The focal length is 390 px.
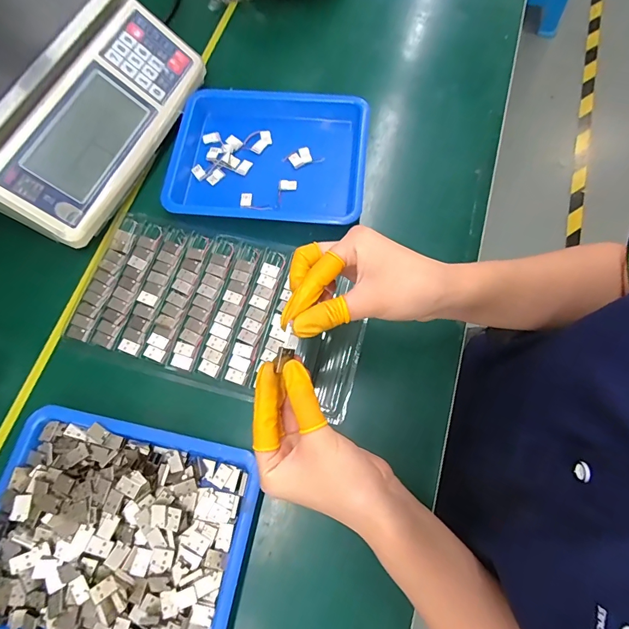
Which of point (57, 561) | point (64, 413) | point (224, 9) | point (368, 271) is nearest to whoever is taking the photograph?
point (368, 271)

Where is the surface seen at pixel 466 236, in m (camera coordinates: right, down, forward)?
(0.164, -0.084, 0.422)

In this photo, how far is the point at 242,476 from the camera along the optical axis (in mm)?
339

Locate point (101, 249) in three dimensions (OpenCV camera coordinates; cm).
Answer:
(-22.8, -7.0, 41.9)

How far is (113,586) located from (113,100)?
1.530 ft

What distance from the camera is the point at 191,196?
1.454ft

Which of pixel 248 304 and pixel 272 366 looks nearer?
pixel 272 366

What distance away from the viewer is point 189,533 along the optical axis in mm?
321

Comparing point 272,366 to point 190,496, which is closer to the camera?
point 272,366

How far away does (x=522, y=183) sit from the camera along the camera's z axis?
5.024 feet

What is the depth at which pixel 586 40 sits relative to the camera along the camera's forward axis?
1.552 meters

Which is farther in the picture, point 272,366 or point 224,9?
point 224,9

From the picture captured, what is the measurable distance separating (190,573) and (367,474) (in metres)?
0.172

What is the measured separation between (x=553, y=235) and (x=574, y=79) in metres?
0.605

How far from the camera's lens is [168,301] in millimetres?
401

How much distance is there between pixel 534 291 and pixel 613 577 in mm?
179

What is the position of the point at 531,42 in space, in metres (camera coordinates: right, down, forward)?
(0.845, -1.060, 1.520)

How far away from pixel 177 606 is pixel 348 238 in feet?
1.008

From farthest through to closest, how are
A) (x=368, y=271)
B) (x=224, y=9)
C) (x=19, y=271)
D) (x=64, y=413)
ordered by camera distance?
(x=224, y=9)
(x=19, y=271)
(x=64, y=413)
(x=368, y=271)

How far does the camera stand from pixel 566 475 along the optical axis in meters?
0.228

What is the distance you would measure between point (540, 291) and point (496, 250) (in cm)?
143.3

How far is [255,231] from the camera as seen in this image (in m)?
0.432

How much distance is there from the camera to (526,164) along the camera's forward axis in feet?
4.908
